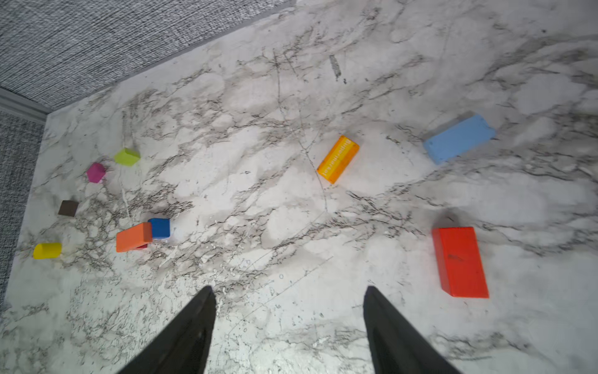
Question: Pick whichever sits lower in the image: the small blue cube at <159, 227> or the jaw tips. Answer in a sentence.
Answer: The jaw tips are lower in the image.

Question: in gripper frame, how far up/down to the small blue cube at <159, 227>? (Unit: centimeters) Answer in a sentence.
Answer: In gripper coordinates, the vertical correction needed to align with the small blue cube at <159, 227> is 13.7 centimeters down.

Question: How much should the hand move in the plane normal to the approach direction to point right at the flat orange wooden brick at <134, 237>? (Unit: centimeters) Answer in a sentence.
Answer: To center the flat orange wooden brick at <134, 237> on the tool axis, the gripper moves 24.1 centimeters to the left and 13.5 centimeters down.

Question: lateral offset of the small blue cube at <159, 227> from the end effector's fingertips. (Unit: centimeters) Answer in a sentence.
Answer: Relative to the jaws, the side-to-side position of the small blue cube at <159, 227> is 21.4 centimeters to the left.

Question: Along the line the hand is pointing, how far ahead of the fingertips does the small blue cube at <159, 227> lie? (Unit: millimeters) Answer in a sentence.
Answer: The fingertips would come level with the small blue cube at <159, 227> after a forward move of 218 millimeters.

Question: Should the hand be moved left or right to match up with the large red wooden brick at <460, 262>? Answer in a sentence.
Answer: Aligning the TCP with the large red wooden brick at <460, 262> requires a shift to the right.

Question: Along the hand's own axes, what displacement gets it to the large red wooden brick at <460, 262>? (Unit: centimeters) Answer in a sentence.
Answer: The hand-frame displacement from the fingertips to the large red wooden brick at <460, 262> is 16.4 centimeters to the right, 6.8 centimeters down and 8.1 centimeters forward.

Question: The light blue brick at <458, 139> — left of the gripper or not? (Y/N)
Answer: N

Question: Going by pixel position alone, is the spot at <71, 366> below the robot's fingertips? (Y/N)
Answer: Y.

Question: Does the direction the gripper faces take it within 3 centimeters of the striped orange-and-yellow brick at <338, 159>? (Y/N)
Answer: N

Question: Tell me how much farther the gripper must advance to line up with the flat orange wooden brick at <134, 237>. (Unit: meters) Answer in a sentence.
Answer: Ignoring sideways offset, the flat orange wooden brick at <134, 237> is ahead of the fingertips along the gripper's axis by 0.195 meters.

